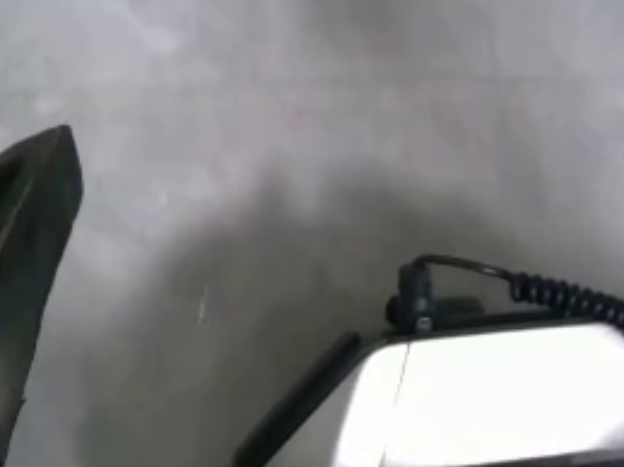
Prompt: Depth reading at pixel (121, 42)? A rough figure will do.
Response: 74 cm.

Prompt: what is distance between pixel (121, 42) and pixel (220, 318)
A rough figure will do.
Response: 28 cm.

Prompt: Quick one: depth of pixel (220, 318)? A rough figure will do.
Response: 76 cm.

Prompt: Pixel (324, 249) and pixel (249, 1): distance? A rough figure will do.
Response: 26 cm.

Prompt: Estimate the distance between the camera and pixel (324, 249). A rough figure will do.
Response: 78 cm.

Prompt: distance from pixel (121, 306) to pixel (550, 205)? A rough figure will do.
Response: 44 cm.

Prompt: How far does pixel (121, 306) lie from the point of view of this shot? A rough figure will do.
Response: 74 cm.

